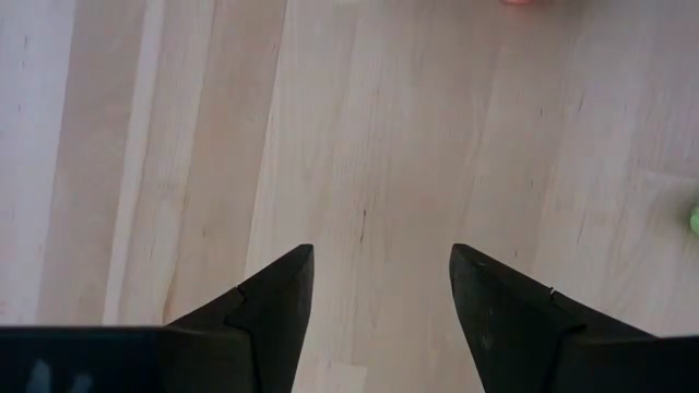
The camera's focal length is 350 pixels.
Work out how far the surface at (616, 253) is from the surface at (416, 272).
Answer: 0.130 m
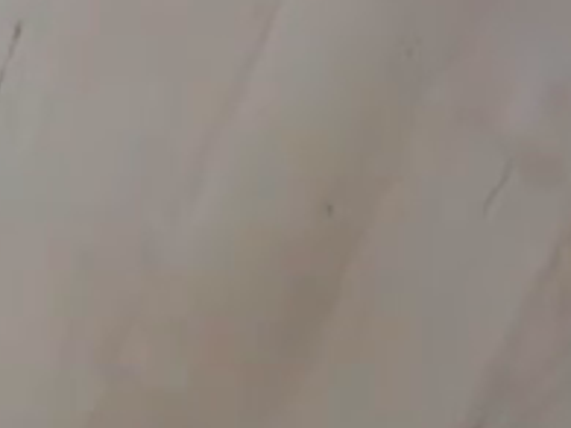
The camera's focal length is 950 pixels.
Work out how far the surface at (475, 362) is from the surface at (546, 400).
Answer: 0.022 m
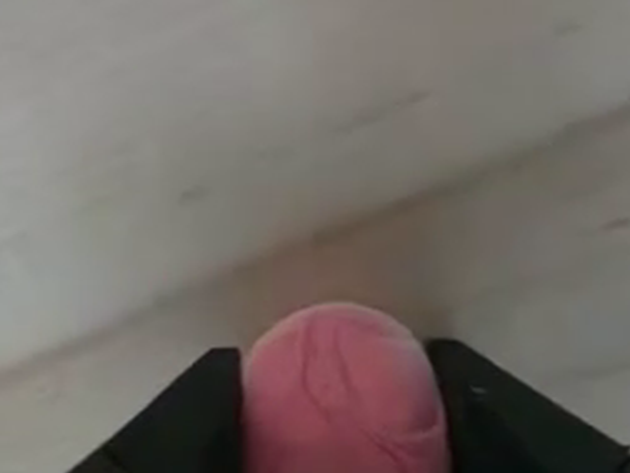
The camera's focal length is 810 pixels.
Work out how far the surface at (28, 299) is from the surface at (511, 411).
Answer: 0.067 m
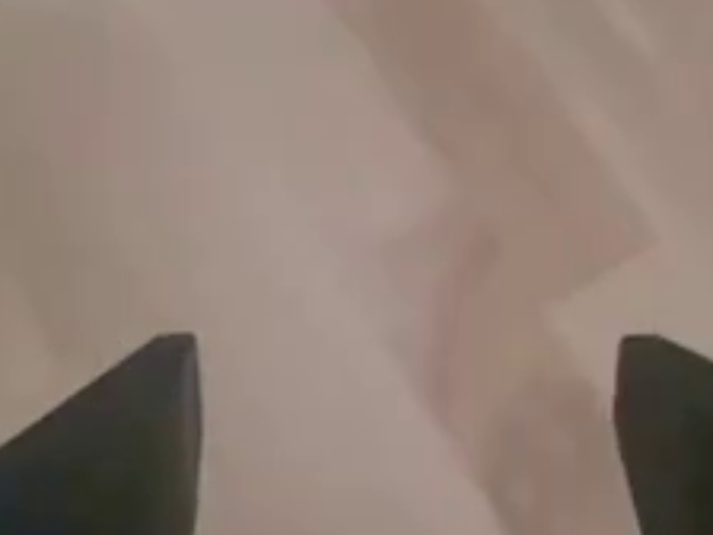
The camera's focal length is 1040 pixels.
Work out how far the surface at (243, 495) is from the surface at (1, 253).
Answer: 0.112 m
